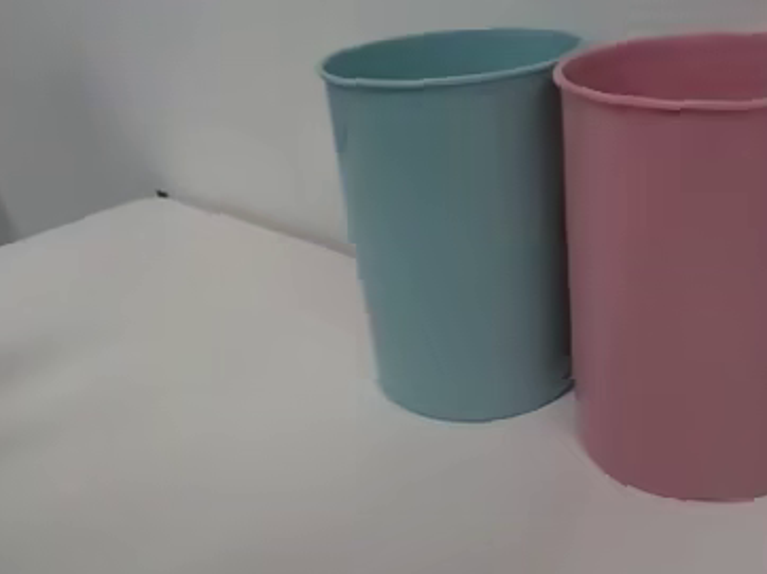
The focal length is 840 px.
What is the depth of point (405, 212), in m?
0.481
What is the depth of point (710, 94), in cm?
48.0
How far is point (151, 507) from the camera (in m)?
0.508
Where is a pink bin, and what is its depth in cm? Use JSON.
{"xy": [710, 225], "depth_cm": 38.5}
